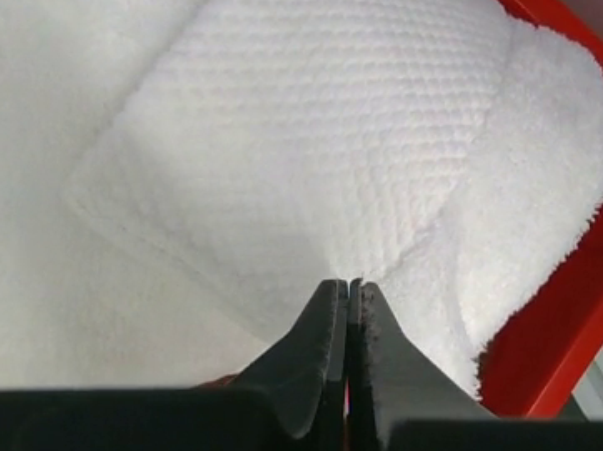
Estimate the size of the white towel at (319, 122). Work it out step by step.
True size ≈ 12.2 cm
Edge pixels: (191, 22), (535, 291)
Size in the image = sqrt((535 - 191)^2 + (291 - 22)^2) = 437 px
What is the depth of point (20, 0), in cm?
15.6
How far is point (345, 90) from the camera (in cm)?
16.2
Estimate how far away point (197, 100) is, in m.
0.15
